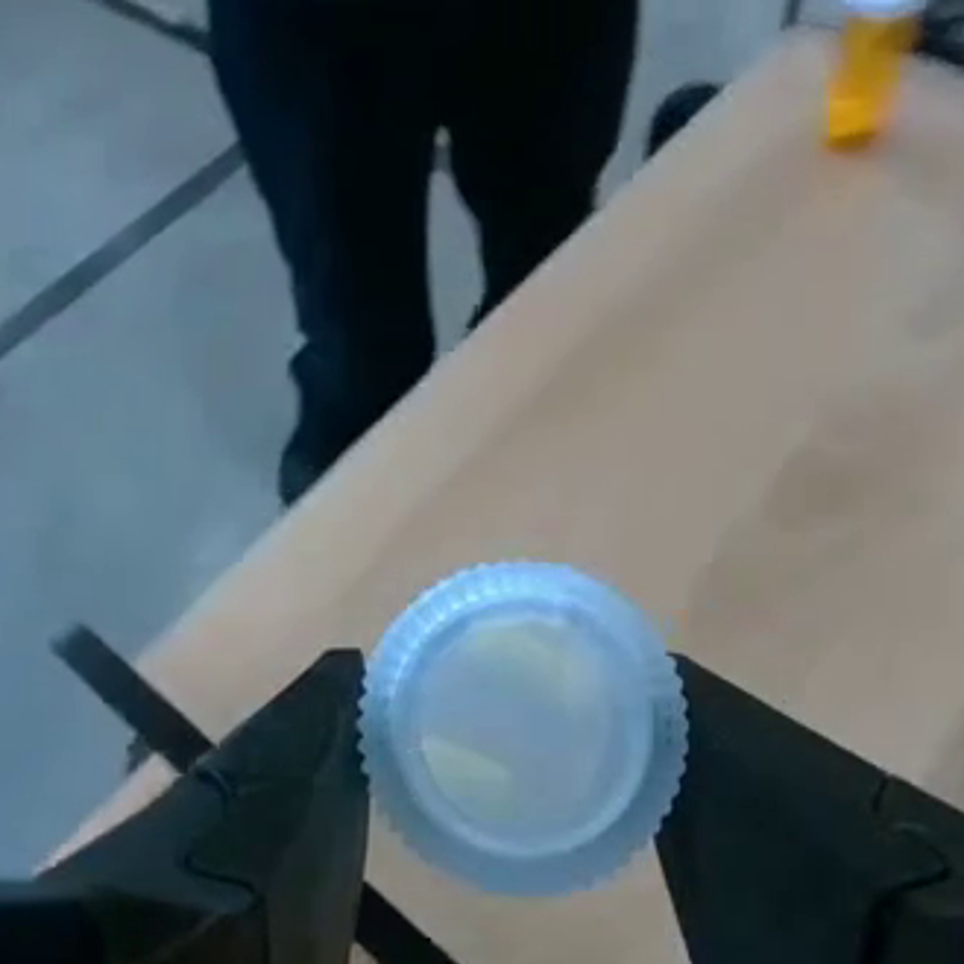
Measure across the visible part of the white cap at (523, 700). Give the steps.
Actual size ~ 3.2 cm
Edges: (523, 564), (523, 892)
Apparent size = 892 - 564 = 328 px
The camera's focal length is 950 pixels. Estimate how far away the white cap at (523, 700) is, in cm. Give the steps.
Depth = focal length * actual size / apparent size = 950 * 3.2 / 328 = 9.3 cm
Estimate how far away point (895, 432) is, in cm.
29.9
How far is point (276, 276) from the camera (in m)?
1.737
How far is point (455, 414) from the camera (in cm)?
32.0
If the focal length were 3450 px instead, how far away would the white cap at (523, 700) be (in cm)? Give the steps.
Depth = focal length * actual size / apparent size = 3450 * 3.2 / 328 = 33.7 cm
